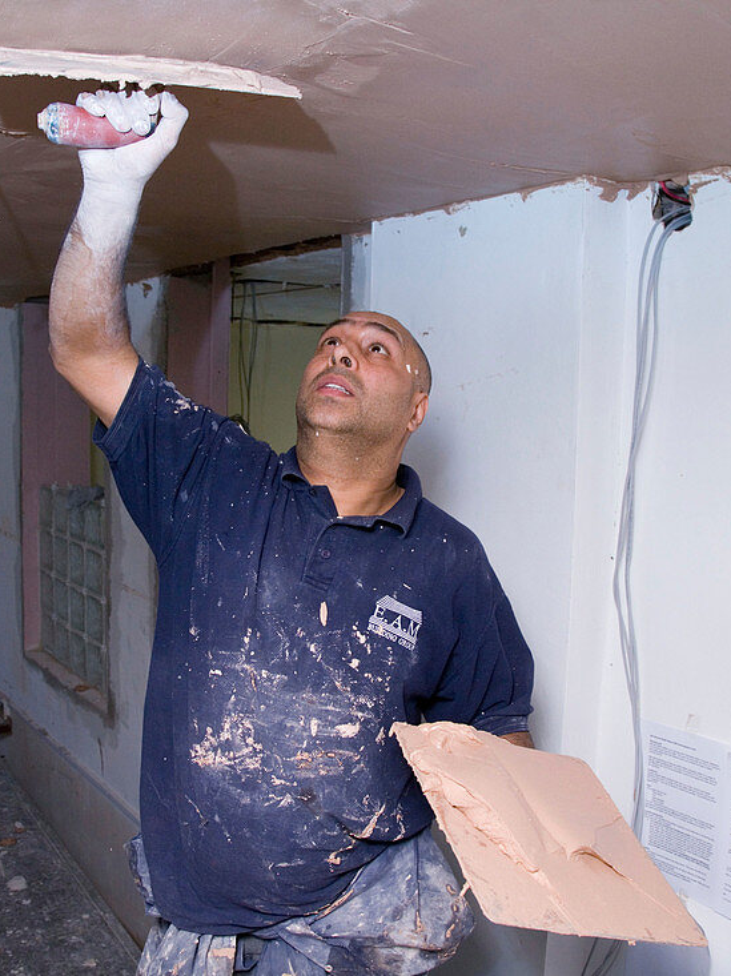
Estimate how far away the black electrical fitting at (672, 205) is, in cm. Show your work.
Endpoints: (671, 180), (671, 231)
Actual size ≈ 8.5 cm
Size in the image = 231 − 180 = 51 px
Focal length ≈ 860 px
Distance from the camera = focal length × actual size / size in the image = 860 × 8.5 / 51 = 143.3 cm
